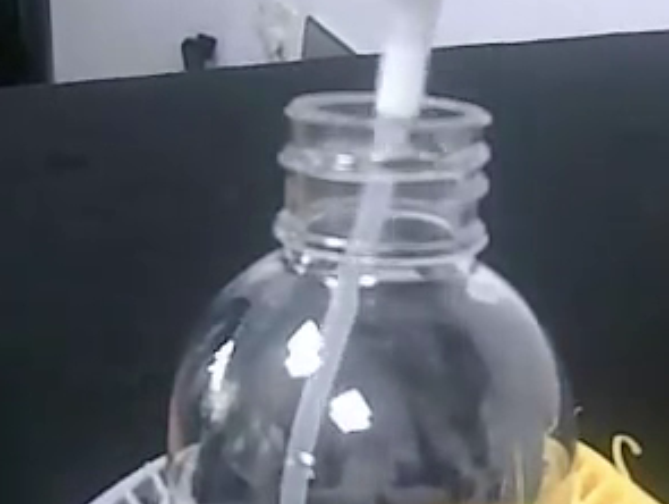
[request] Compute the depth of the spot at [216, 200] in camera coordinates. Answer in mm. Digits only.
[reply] 407
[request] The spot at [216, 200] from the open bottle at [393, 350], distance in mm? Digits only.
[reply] 317
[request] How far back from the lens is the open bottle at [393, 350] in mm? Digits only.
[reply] 95
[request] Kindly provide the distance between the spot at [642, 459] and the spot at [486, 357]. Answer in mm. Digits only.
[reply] 223
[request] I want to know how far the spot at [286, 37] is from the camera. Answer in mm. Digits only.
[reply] 1819
